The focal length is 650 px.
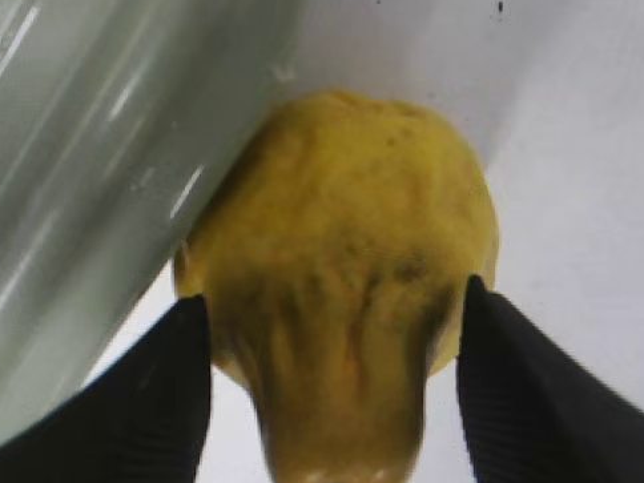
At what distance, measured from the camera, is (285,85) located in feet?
0.535

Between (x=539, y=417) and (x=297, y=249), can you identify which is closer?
(x=539, y=417)

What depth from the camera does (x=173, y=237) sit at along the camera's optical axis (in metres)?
0.118

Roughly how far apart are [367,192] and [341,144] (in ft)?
0.038

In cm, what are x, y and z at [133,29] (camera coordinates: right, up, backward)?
(-2.9, 3.2, -9.9)

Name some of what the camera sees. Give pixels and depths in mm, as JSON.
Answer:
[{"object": "lunch box", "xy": [36, 148], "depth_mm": 105}, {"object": "pear", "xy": [341, 214], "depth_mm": 119}]

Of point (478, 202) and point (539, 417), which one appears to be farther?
point (478, 202)

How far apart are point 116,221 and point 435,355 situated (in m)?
0.063

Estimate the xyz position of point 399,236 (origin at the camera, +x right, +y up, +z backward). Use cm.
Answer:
(1.4, 0.1, -11.9)

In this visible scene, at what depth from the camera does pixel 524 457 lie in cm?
9.0

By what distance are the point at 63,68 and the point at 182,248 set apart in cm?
4.3

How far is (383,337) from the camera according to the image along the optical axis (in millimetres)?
111

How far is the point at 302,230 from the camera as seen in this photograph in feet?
0.385

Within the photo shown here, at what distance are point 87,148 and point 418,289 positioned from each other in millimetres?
61

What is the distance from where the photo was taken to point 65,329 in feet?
0.400

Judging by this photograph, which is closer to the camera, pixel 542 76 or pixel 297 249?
pixel 297 249

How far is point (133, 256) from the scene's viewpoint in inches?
4.61

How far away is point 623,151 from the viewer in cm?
18.0
